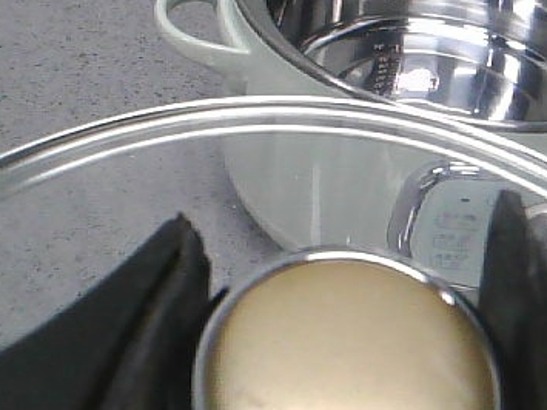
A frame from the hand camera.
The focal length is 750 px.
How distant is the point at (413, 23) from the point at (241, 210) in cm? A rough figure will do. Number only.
17
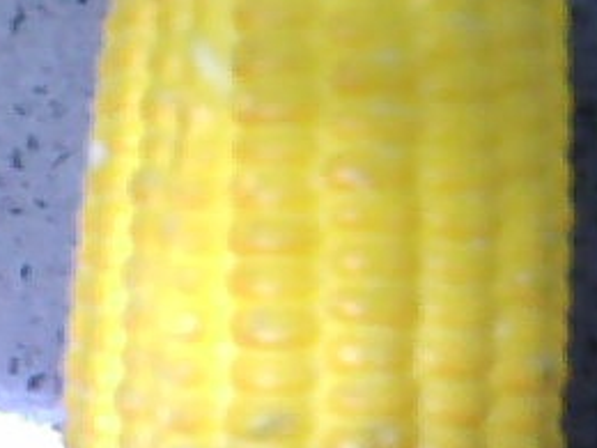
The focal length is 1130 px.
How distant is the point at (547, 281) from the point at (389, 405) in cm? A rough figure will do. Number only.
2
